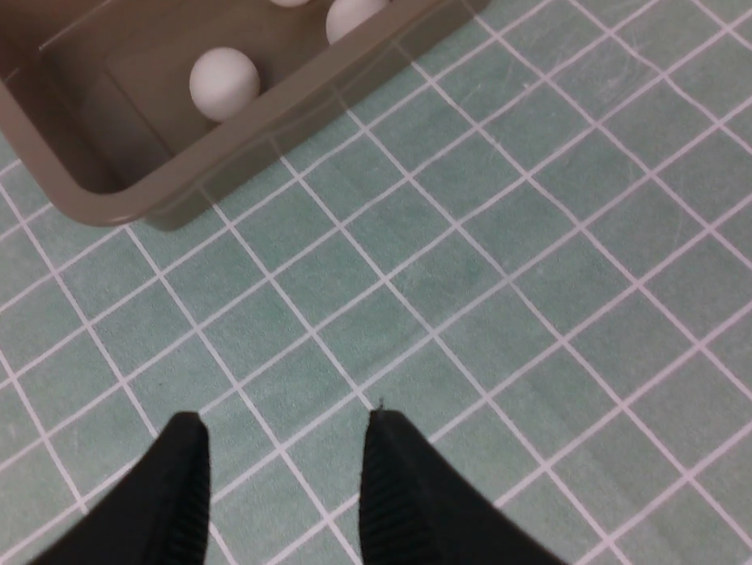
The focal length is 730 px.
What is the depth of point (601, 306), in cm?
36.7
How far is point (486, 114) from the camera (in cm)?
41.4
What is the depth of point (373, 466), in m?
0.106
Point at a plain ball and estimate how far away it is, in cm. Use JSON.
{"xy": [223, 75], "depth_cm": 41.2}
